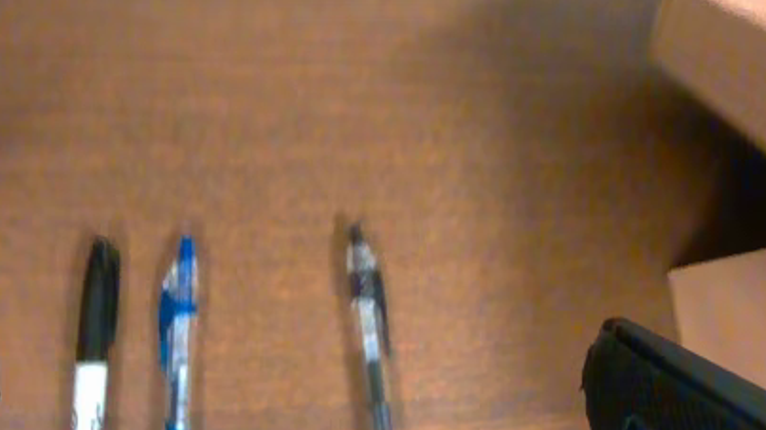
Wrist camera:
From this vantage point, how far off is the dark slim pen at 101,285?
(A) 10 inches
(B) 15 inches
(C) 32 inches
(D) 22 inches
(A) 10 inches
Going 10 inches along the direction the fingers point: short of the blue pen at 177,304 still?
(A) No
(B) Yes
(A) No
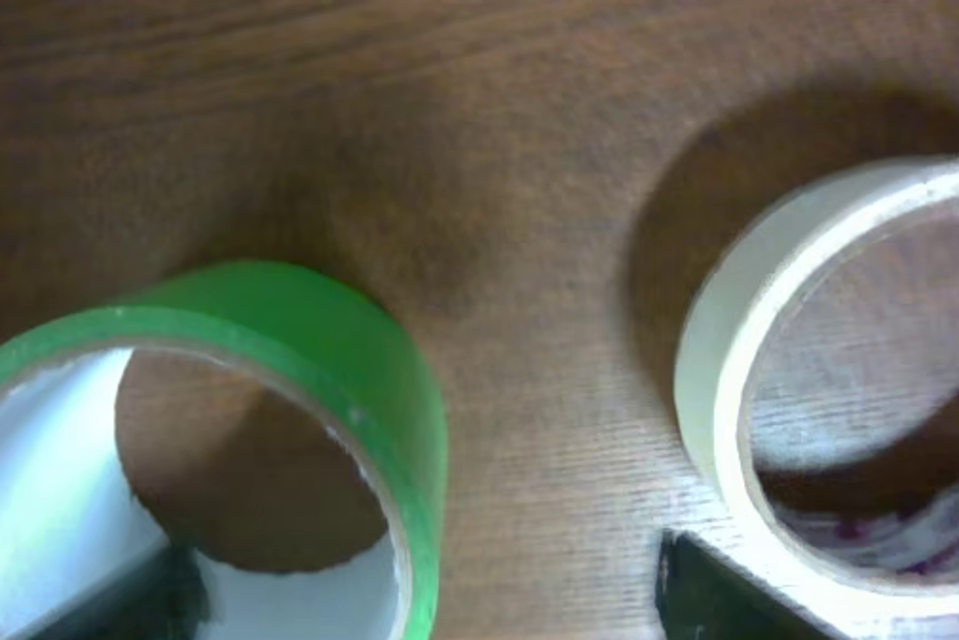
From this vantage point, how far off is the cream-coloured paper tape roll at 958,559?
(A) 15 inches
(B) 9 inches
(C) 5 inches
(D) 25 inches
(C) 5 inches
